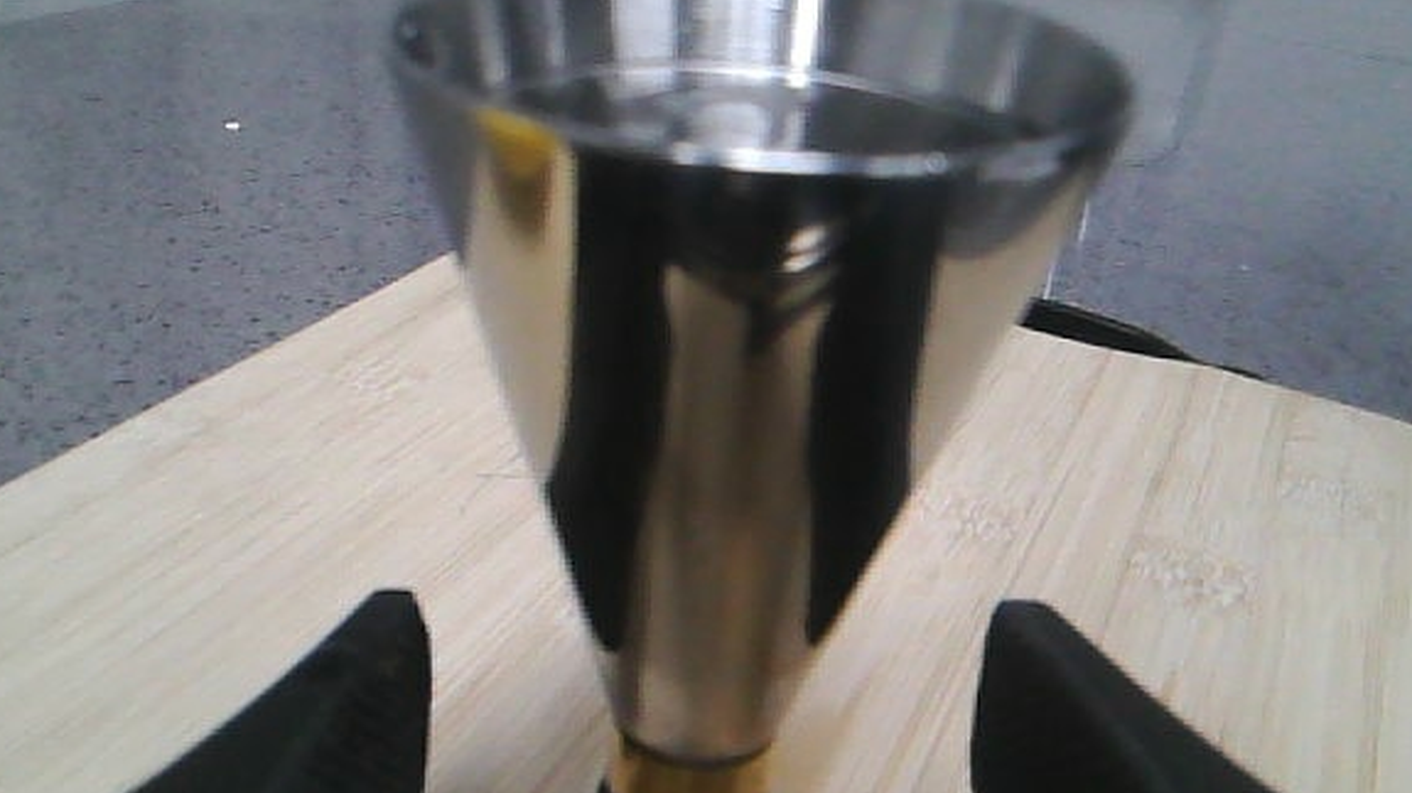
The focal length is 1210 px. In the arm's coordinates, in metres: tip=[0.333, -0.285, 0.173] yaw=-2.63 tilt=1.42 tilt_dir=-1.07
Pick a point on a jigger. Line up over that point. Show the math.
Jigger: pixel (750, 337)
Going straight down, the gripper lands at: (709, 676)
Offset right in the picture ≈ -0.001 m
Offset up in the picture ≈ -0.026 m (measured in the arm's xy plane; from this camera angle, the point appears above the landing spot)
Picture right, in the arm's axes = (cos(yaw), sin(yaw)) = (cos(-2.63), sin(-2.63)) = (-0.872, -0.490)
Picture up, in the arm's axes = (-sin(yaw), cos(yaw)) = (0.490, -0.872)
Move = offset right · picture right + offset up · picture up = -0.001 · (-0.872, -0.490) + (-0.026) · (0.490, -0.872) = (-0.012, 0.023) m
New position = tip + move = (0.333, -0.285) + (-0.012, 0.023) = (0.321, -0.262) m
Length of the move = √((-0.012)² + 0.023²) = 0.026 m
Lined up before moving (within 0.02 m)? 0.026 ≥ 0.02, so no
